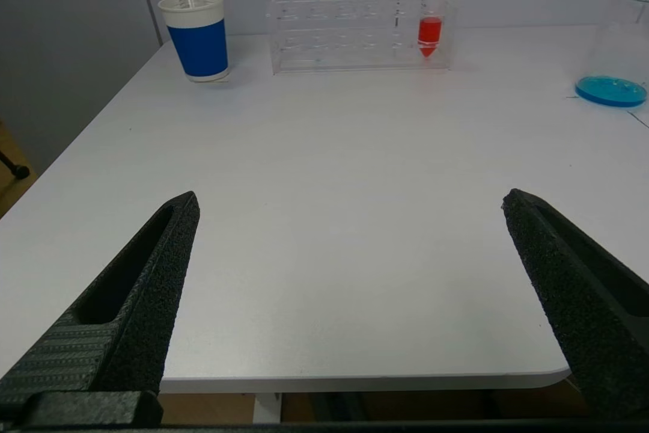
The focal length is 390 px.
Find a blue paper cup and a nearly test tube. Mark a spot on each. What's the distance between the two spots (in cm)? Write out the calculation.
Blue paper cup: pixel (194, 35), depth ≈ 47.1 cm
Nearly test tube: pixel (432, 18), depth ≈ 49.1 cm
Difference in the image plane ≈ 29.8 cm
Depth difference = 49.1 − 47.1 = 2.0 cm
Distance = √(difference in the image plane² + depth difference²) = √(29.8² + 2.0²) = 29.9 cm
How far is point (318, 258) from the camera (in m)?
0.276
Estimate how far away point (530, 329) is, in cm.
22.9
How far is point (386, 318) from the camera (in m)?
0.239
